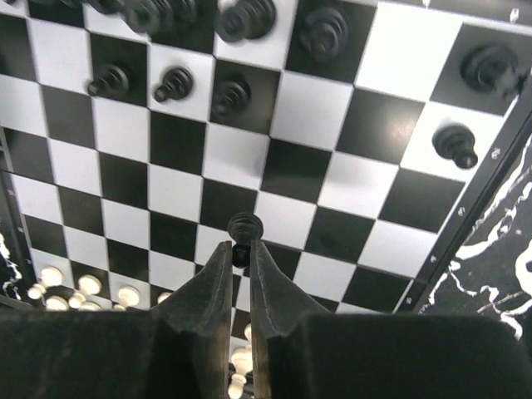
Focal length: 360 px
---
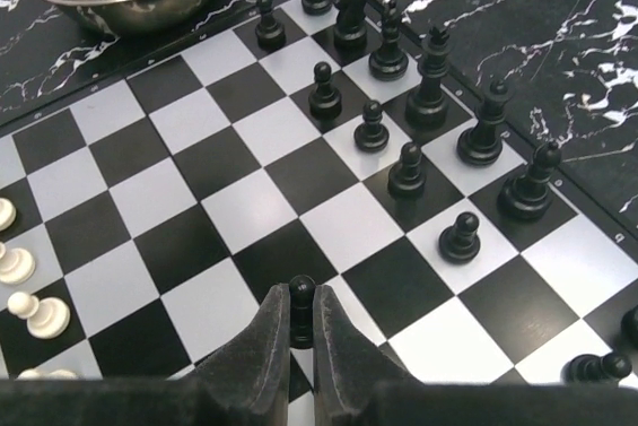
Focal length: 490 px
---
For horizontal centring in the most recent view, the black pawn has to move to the left.
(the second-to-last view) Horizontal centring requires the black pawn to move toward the right.
